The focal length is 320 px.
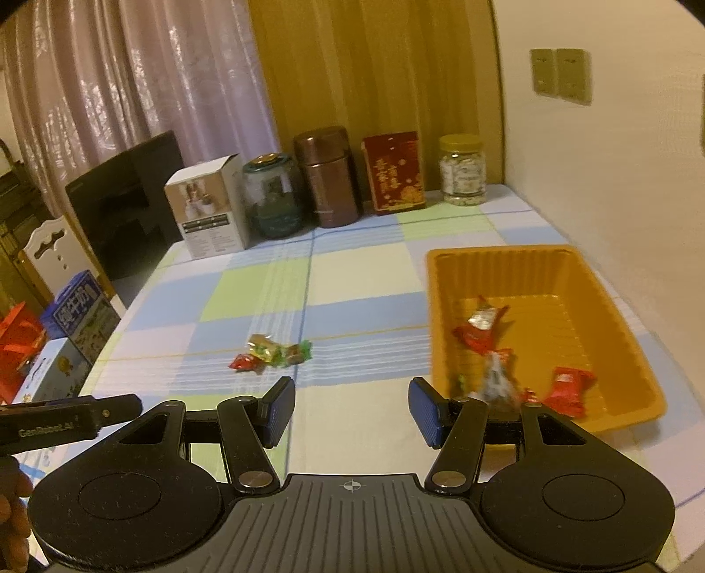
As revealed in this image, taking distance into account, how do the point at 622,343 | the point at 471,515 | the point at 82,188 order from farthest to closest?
the point at 82,188 → the point at 622,343 → the point at 471,515

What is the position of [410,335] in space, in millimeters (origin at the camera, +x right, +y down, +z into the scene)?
(72, 35, 392)

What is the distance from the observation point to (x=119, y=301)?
0.95 m

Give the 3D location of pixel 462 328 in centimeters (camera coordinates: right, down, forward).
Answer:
(12.5, 2.5, 35.5)

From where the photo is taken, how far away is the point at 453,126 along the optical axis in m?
0.62

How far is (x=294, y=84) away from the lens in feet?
1.82

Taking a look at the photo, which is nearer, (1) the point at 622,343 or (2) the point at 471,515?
(2) the point at 471,515

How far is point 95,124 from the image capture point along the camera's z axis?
113.7cm

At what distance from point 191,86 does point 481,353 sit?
5.255 ft

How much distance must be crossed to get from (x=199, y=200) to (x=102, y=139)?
4.463 feet

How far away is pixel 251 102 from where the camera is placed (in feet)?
4.03

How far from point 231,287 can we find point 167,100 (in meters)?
1.33

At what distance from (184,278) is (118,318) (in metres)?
0.53

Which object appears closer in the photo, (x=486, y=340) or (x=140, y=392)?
(x=486, y=340)

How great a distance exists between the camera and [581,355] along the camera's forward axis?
0.31 metres

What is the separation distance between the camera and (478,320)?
13.62 inches

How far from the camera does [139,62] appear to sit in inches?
39.74

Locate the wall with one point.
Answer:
[617,154]

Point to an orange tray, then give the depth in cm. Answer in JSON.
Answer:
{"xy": [622, 328], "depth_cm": 24.6}
